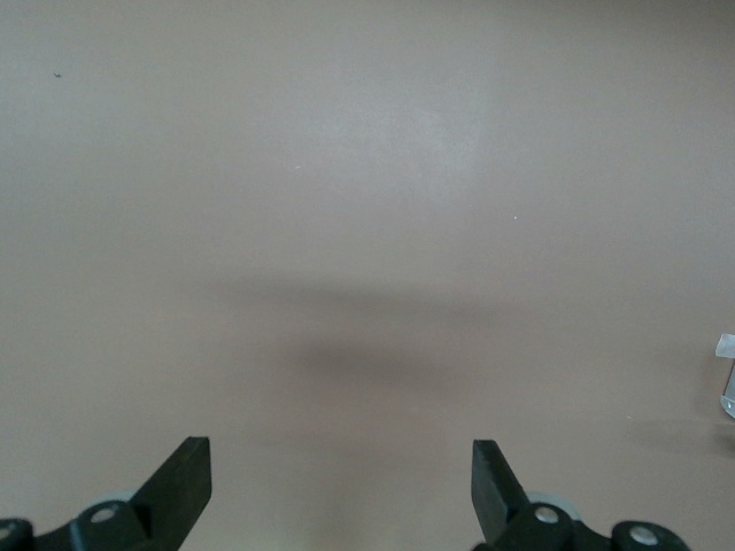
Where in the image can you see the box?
[729, 346]

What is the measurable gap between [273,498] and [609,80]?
0.685 metres

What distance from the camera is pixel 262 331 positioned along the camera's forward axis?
1.892ft

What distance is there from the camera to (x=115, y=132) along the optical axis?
531mm

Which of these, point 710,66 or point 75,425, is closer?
point 710,66

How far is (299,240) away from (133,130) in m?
0.237

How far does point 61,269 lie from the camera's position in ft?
1.874

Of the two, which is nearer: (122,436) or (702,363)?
(702,363)

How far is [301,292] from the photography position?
1.849ft

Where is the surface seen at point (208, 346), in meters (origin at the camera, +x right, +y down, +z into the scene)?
(-0.214, 0.086, 0.585)

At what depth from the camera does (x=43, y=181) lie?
548 millimetres

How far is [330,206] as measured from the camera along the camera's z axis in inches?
21.25

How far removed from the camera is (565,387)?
0.574 m

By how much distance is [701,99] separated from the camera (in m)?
0.498

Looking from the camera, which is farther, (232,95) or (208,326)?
(208,326)

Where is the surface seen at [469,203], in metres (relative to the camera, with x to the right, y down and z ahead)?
(0.117, -0.092, 0.532)

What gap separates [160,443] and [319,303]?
1.013ft

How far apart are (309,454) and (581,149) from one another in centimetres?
52.0
